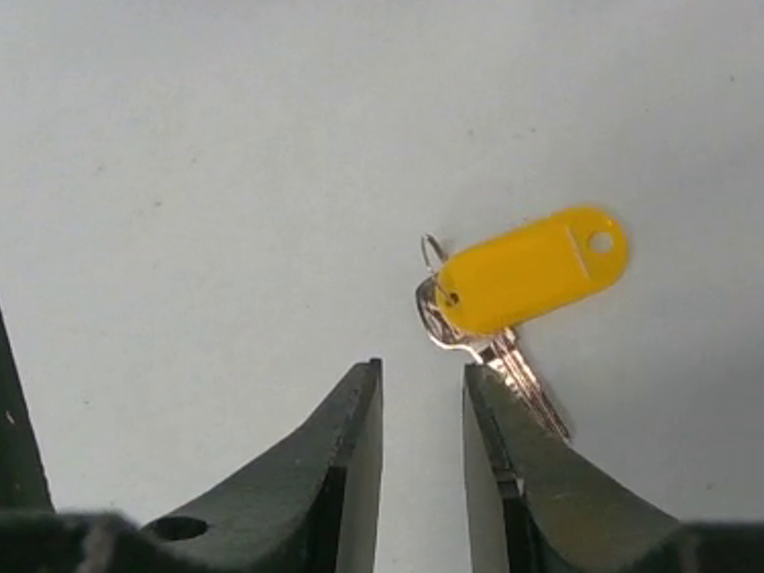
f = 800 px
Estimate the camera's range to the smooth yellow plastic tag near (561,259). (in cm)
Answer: 19.8 cm
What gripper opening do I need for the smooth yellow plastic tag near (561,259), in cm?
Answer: 2.1 cm
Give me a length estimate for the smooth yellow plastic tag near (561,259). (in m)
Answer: 0.048 m
